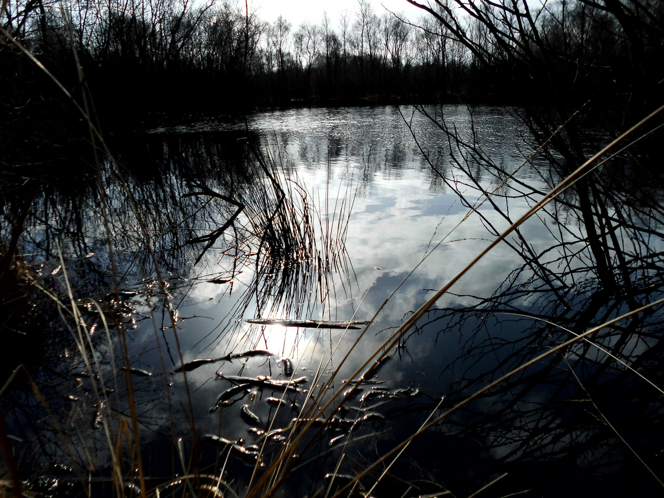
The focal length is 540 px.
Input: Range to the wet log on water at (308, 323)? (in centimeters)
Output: Maybe 316.5 centimeters.
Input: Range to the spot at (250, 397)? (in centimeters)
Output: Maybe 251.9 centimeters.
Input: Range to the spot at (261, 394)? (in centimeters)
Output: Maybe 254.0 centimeters.
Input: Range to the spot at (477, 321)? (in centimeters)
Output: Maybe 321.2 centimeters.
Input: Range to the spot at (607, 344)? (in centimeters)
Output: Maybe 294.6 centimeters.
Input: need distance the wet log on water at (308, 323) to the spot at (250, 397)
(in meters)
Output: Somewhere around 0.736 meters.
